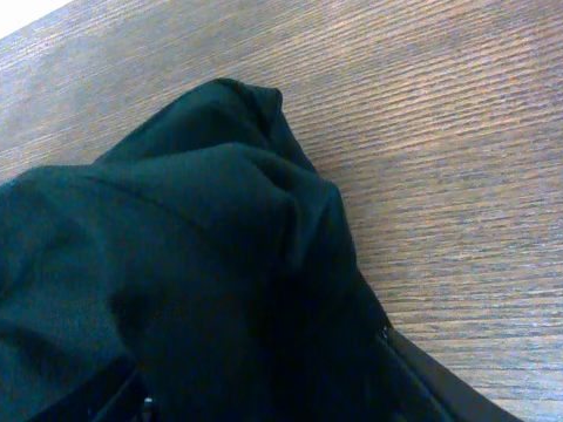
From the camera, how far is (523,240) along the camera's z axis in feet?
0.425

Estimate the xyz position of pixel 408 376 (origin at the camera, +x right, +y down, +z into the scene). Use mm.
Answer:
(24, 31, 72)

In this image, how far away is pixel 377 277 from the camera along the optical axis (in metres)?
0.146

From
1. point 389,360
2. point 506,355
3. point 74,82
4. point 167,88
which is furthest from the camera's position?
point 74,82

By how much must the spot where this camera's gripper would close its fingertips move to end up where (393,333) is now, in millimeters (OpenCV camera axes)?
(28, -6, -7)

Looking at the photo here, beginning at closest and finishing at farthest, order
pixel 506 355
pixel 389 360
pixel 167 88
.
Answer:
pixel 389 360 < pixel 506 355 < pixel 167 88

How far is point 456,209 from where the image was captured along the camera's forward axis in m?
0.139

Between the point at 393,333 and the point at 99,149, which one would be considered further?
the point at 99,149

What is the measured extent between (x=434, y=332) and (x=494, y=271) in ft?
0.097

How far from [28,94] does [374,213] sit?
0.233m

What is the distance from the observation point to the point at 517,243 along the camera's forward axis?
130 mm

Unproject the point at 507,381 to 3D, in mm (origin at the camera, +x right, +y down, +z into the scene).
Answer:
(74, 56, 126)

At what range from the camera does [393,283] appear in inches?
5.64

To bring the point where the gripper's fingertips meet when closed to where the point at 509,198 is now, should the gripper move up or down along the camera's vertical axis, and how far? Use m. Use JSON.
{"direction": "up", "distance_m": 0.039}

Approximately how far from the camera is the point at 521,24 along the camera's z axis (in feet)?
0.455

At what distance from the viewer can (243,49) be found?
0.182m

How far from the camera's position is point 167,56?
0.656ft

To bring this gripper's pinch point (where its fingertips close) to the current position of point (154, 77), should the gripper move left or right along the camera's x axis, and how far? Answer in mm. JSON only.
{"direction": "left", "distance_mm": 66}

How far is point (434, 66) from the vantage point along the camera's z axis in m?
0.148

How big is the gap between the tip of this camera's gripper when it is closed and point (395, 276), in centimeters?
6.7

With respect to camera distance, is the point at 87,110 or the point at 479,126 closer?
the point at 479,126

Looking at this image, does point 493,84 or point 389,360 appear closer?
point 389,360

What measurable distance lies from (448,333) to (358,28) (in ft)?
0.415

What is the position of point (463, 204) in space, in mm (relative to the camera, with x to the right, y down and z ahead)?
(66, -2, 138)

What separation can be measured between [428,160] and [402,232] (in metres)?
0.029

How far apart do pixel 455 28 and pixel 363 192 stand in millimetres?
72

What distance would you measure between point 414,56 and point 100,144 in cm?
16.7
